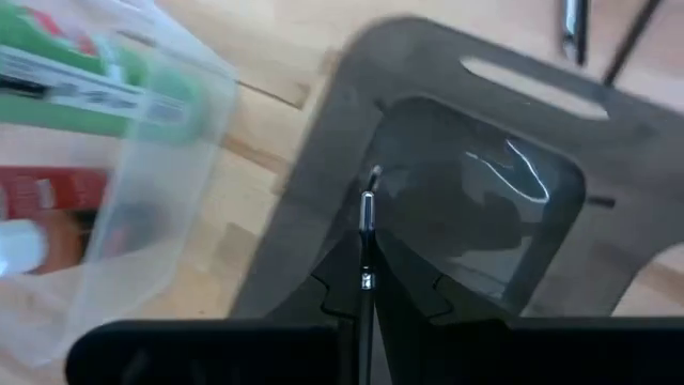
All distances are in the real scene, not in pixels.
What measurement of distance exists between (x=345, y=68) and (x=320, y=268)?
165 millimetres

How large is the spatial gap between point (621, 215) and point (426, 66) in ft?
0.43

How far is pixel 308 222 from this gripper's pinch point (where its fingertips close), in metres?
0.12

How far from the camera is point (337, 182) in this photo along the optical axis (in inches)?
8.65

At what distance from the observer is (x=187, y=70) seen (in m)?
0.24

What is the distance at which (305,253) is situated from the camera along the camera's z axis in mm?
227

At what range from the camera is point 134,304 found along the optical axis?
0.835 feet

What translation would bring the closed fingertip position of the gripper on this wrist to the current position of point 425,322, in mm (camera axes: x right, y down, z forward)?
(4, 4, -49)

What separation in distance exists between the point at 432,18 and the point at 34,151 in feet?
1.05

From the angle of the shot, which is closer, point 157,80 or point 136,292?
point 157,80

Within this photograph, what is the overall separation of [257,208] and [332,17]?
5.15 inches

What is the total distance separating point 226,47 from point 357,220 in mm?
146

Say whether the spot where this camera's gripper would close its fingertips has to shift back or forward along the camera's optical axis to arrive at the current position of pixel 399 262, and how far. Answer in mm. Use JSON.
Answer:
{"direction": "back", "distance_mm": 27}

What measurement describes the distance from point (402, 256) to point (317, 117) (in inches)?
5.96

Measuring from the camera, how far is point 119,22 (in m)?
0.25

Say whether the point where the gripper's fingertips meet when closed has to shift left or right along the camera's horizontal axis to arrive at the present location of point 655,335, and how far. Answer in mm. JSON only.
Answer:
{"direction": "right", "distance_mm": 21}

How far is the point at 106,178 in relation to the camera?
0.820 ft

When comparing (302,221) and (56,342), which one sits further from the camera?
(56,342)

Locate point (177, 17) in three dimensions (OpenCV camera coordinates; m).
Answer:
(-0.114, -0.122, 0.242)

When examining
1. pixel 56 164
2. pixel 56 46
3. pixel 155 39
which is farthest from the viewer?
pixel 56 164

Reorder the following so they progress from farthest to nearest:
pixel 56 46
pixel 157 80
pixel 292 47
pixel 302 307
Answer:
pixel 292 47
pixel 157 80
pixel 56 46
pixel 302 307

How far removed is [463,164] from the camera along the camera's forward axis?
0.660 feet

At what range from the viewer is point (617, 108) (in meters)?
0.18

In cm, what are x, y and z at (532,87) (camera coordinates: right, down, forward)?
(10.6, -5.7, 19.0)

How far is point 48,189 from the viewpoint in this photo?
0.21 meters

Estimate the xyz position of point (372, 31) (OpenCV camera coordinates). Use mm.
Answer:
(19, -97, 210)

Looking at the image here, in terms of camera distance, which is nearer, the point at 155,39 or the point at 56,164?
the point at 155,39
